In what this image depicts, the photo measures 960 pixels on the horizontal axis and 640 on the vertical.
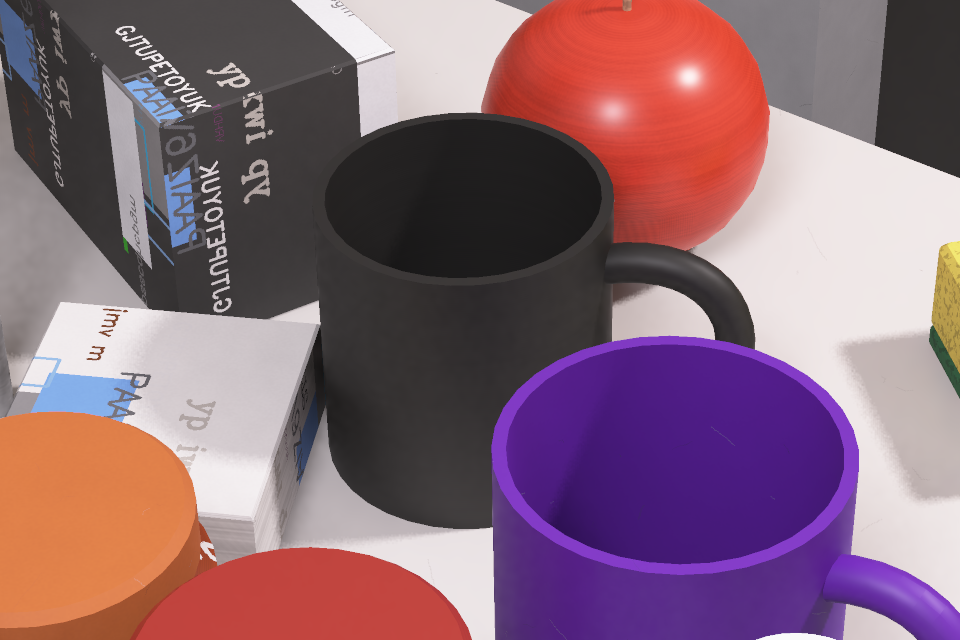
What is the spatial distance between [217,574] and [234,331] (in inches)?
7.90

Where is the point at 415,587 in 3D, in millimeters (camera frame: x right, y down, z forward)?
(-12, 49, 474)

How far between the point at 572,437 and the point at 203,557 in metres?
0.094

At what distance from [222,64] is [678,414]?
186 millimetres

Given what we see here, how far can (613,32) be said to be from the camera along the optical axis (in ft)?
2.298

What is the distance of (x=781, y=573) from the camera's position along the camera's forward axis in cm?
50.9

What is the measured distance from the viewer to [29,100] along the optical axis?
0.760 metres

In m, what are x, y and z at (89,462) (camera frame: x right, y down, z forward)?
(-0.077, 0.028, 0.511)

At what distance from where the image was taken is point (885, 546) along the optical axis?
0.645 m

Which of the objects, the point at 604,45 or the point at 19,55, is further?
the point at 19,55

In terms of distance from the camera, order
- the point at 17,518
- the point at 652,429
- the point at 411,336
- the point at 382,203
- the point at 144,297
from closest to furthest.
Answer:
the point at 17,518
the point at 652,429
the point at 411,336
the point at 382,203
the point at 144,297

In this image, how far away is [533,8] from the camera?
2224 millimetres

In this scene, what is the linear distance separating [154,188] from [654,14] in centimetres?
14.3

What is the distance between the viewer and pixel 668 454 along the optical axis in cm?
57.8

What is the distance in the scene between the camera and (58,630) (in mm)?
480

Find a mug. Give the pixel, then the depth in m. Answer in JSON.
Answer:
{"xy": [467, 337], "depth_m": 0.616}

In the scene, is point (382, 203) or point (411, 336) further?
point (382, 203)

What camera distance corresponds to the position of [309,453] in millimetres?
675
